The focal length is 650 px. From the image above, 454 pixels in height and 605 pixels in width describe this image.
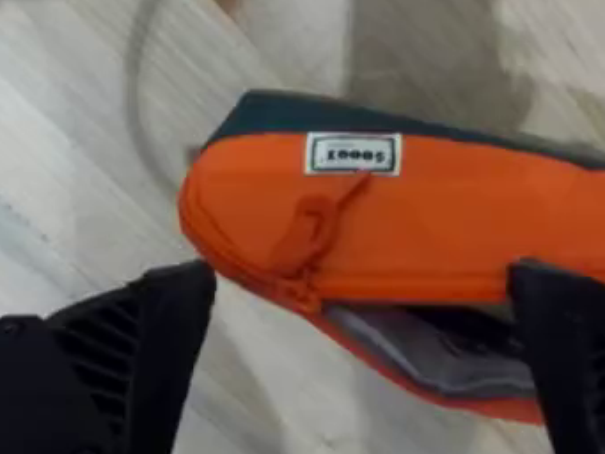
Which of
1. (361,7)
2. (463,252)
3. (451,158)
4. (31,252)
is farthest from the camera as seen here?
(31,252)

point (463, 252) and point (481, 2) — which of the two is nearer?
point (463, 252)

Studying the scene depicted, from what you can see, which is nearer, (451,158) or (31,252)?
(451,158)

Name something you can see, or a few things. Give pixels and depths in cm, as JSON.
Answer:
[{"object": "bag", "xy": [492, 242], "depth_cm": 22.3}]

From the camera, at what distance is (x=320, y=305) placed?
0.700 ft

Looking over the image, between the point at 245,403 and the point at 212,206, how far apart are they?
0.154m

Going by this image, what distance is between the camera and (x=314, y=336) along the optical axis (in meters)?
0.335

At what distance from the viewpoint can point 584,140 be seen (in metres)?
0.284

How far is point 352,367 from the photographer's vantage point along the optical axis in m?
0.341

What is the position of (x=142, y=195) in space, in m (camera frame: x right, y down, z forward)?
(-0.074, -0.014, 0.310)

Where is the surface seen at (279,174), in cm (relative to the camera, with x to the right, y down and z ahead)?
(-0.8, -1.9, 24.3)

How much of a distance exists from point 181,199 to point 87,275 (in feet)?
0.332

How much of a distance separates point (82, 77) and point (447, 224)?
17.2 centimetres

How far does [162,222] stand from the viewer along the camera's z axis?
31.5 cm

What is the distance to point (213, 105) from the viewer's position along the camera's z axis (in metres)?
0.290

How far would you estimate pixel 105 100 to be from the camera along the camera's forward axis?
0.293 m

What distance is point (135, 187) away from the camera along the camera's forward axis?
12.16 inches
